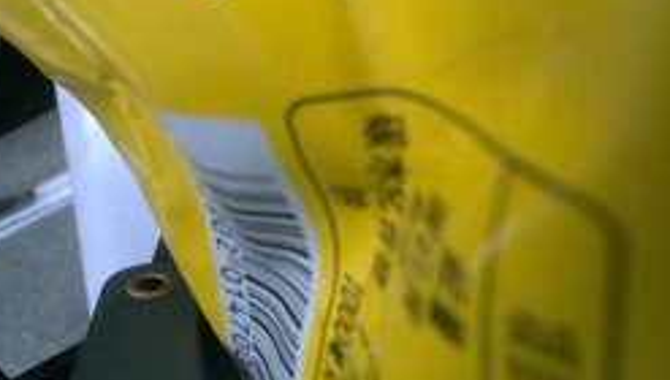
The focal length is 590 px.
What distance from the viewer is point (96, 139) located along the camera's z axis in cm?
23.9

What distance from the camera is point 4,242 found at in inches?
45.27

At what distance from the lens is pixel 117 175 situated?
0.227 metres

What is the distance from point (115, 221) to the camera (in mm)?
218

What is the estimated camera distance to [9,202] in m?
1.204

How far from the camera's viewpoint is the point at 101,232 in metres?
0.218

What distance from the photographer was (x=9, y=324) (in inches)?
41.73
